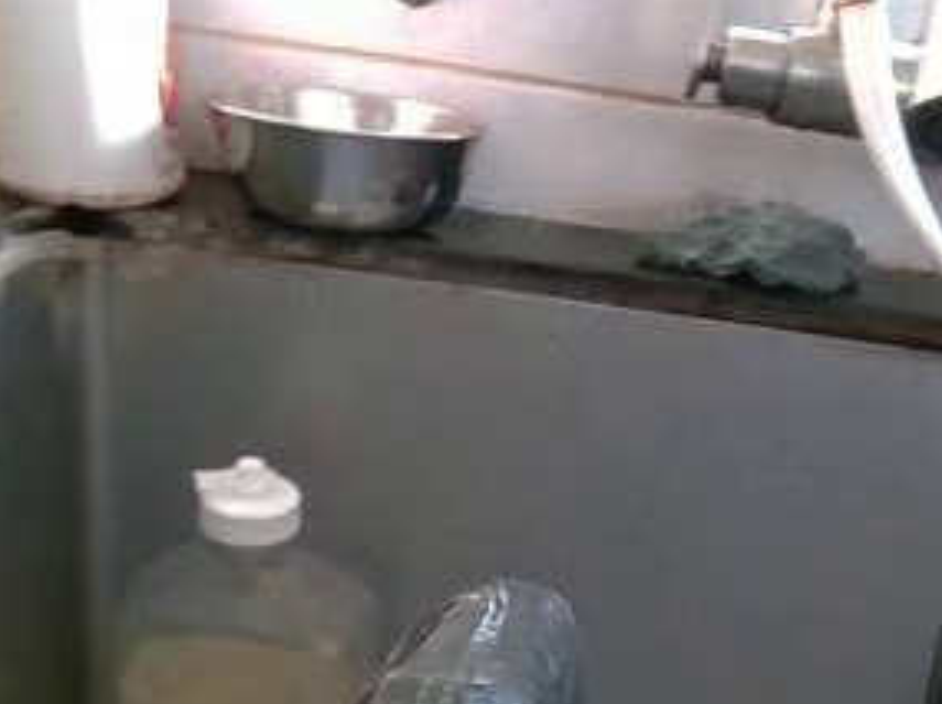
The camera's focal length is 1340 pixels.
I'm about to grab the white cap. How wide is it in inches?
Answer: 1.1 in.
